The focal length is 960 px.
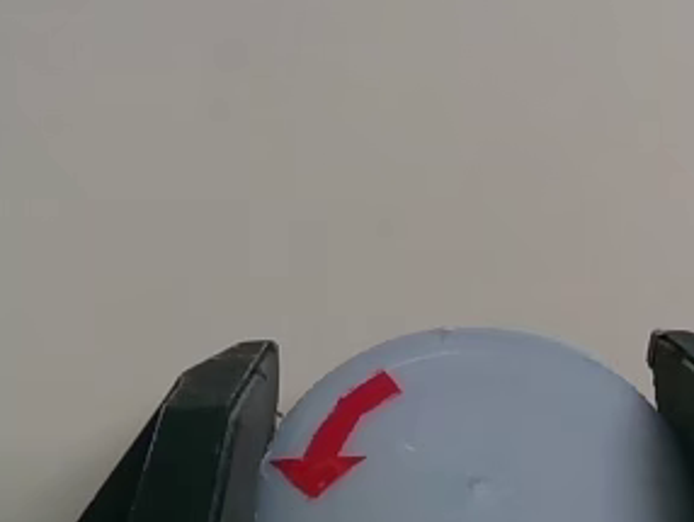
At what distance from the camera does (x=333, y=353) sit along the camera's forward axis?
0.16m

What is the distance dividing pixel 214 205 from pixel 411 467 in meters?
0.10

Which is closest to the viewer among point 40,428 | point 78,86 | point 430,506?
point 430,506

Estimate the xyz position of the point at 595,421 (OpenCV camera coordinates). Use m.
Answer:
(0.028, 0.018, 0.108)

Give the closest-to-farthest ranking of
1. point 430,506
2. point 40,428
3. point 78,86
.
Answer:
1. point 430,506
2. point 40,428
3. point 78,86

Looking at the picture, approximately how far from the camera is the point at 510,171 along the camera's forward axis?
189 mm

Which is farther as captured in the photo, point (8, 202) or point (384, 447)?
point (8, 202)

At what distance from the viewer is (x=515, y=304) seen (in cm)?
16.4

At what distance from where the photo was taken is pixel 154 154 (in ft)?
0.67

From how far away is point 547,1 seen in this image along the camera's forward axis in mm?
230

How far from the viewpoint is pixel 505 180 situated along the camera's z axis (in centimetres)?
18.7

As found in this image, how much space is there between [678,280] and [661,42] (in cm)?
7.3

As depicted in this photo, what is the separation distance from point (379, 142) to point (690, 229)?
6.5 cm

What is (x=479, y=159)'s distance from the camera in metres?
0.19

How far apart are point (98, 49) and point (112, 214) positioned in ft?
0.20

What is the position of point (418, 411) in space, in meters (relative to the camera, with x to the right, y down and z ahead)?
(0.008, 0.018, 0.111)

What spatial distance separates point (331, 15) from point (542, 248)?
92mm

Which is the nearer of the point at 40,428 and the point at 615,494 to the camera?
the point at 615,494

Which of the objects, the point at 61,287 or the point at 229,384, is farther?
the point at 61,287

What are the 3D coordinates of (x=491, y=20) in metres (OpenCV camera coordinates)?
(0.034, -0.056, 0.226)

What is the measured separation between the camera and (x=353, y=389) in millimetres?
114

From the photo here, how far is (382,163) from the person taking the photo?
19.4 cm

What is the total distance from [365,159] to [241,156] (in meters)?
0.03
